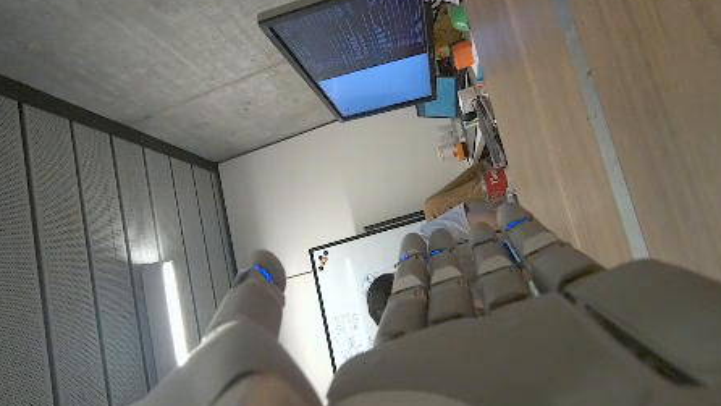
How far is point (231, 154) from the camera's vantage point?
255.4 centimetres

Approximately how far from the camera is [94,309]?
1451 millimetres

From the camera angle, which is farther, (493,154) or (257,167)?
(257,167)

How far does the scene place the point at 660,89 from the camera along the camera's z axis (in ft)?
0.598

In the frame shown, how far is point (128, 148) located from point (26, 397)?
45.34 inches

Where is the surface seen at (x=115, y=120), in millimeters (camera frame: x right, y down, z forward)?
(-1263, -384, 1863)

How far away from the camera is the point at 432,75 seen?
1165 millimetres

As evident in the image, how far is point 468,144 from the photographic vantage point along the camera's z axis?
186.4cm

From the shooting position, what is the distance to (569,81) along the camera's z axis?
273mm

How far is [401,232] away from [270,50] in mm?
1070

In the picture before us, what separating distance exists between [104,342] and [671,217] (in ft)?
6.051

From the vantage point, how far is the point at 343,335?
200.7 centimetres

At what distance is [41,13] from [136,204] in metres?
0.859

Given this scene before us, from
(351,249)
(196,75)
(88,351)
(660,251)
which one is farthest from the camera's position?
(351,249)

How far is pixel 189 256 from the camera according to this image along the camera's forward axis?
2.089 metres

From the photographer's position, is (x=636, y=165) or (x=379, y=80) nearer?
(x=636, y=165)

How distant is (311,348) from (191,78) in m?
1.571

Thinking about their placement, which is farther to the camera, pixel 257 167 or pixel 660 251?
pixel 257 167

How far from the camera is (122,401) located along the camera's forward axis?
1432 mm

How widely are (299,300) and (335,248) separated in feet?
1.573

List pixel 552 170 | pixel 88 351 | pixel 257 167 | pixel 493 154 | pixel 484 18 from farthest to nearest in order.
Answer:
pixel 257 167
pixel 88 351
pixel 493 154
pixel 484 18
pixel 552 170

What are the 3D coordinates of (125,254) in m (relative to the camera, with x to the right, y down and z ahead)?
(-1.120, 0.230, 1.675)

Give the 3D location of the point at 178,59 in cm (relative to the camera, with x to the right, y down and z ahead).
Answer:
(-78.0, -56.0, 157.3)
